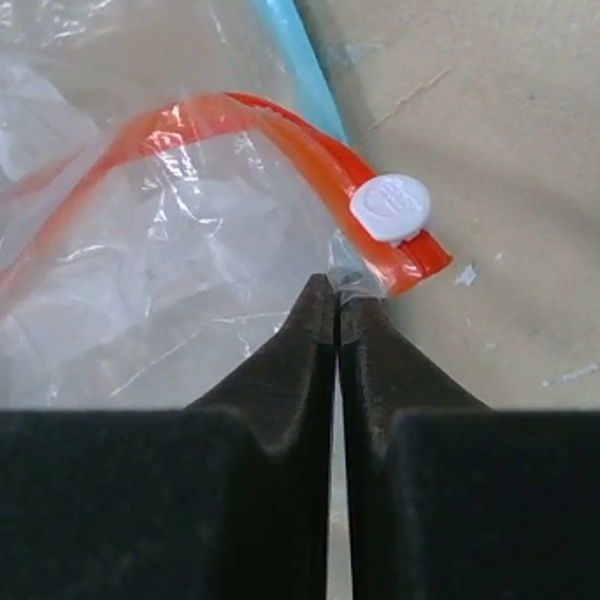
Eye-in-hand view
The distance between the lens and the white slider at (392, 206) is 13 centimetres.
